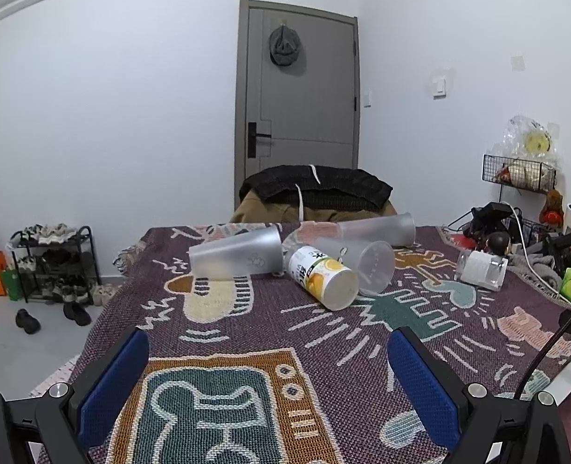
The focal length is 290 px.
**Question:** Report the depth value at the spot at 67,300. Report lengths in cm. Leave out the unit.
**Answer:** 143

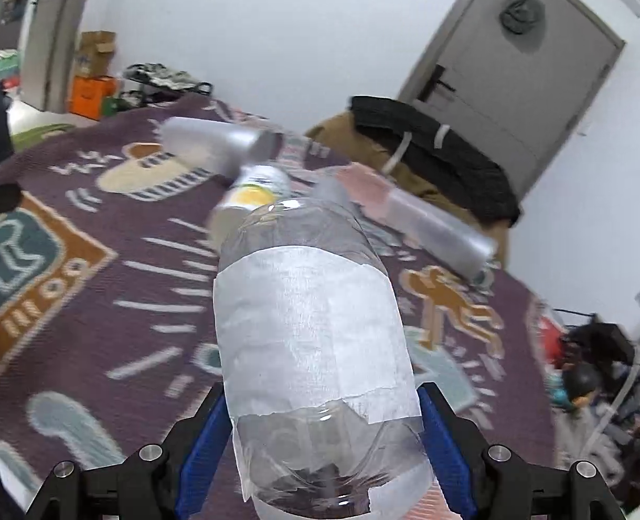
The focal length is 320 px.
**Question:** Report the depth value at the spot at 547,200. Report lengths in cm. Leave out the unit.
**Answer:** 131

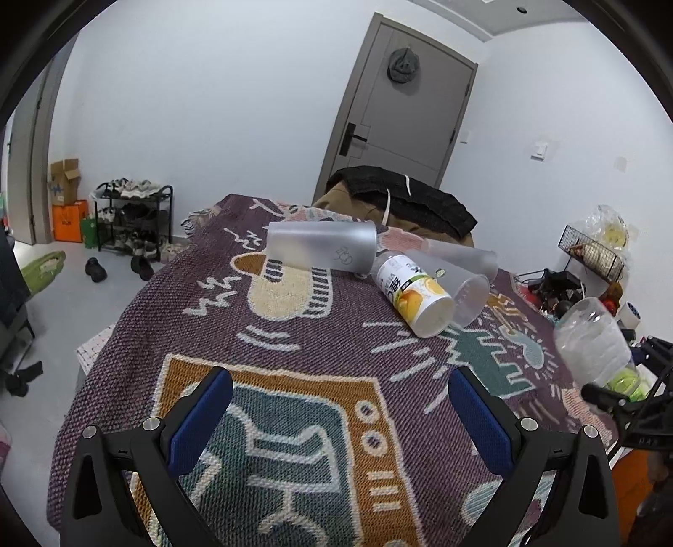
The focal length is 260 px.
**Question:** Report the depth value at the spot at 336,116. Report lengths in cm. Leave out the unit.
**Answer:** 141

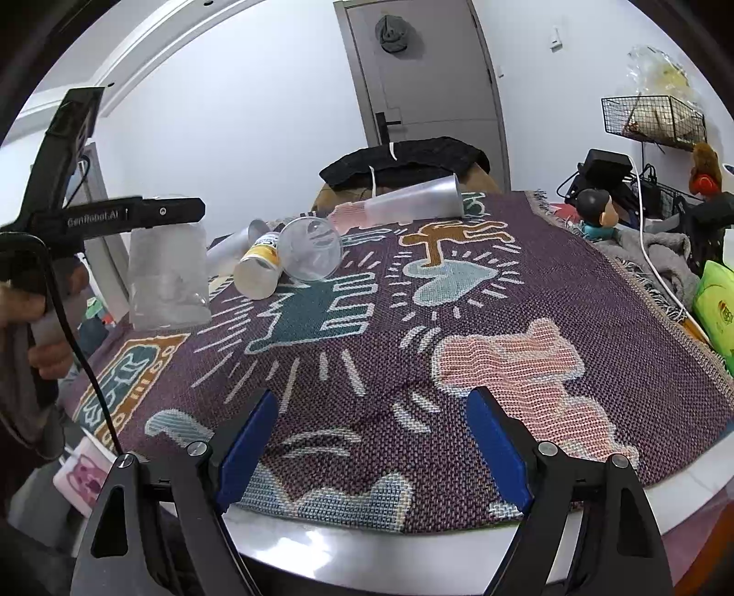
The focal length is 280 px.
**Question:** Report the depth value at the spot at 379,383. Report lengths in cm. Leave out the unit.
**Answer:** 20

